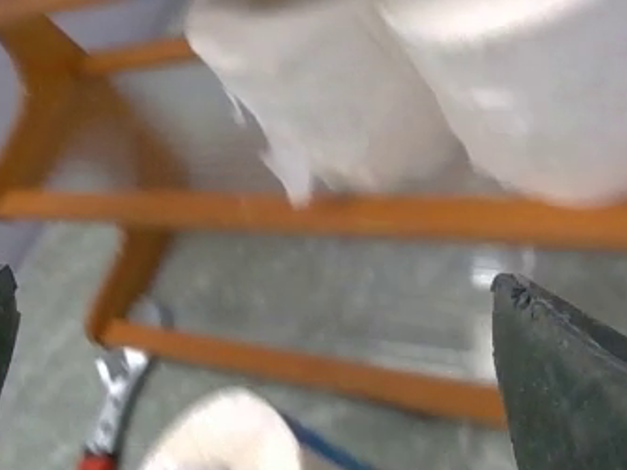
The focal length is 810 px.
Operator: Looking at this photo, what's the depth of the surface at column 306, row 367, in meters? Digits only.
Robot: 0.528
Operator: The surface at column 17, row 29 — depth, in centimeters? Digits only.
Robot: 57.0
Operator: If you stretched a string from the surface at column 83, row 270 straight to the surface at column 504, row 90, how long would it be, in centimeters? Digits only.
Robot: 56.6
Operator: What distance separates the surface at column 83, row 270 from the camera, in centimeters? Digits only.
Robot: 75.8
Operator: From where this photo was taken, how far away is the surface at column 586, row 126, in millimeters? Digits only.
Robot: 282
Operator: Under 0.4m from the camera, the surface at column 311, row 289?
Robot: No
